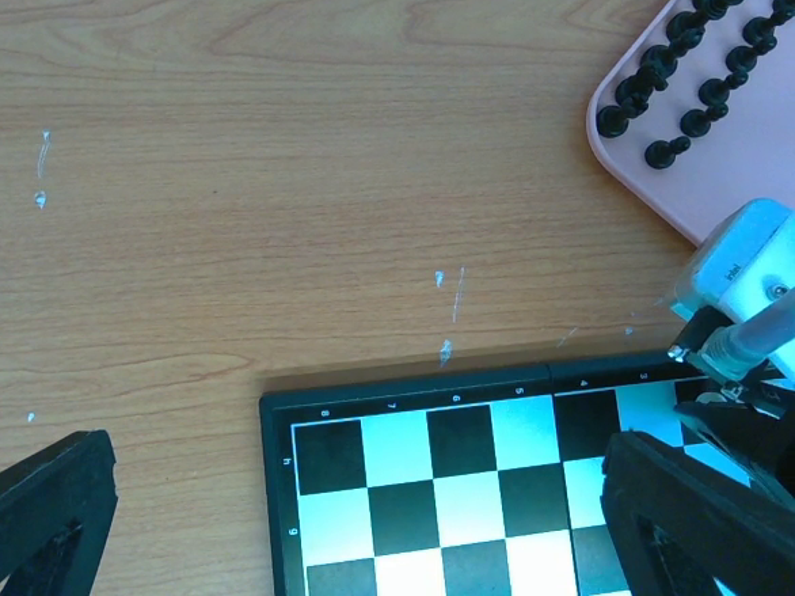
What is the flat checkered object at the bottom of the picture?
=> A chessboard
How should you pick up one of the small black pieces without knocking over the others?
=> Close your fingers gently around a single piece and lift it straight up before moving sideways.
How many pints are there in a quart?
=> Two pints
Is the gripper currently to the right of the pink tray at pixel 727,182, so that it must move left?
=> no
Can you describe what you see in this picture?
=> A black and white chessboard lies on a scuffed wood-grain table, with a pink tray of small black pieces at the top right, a pale device marked 'intel' at the right edge, and dark gripper fingers at the lower corners.
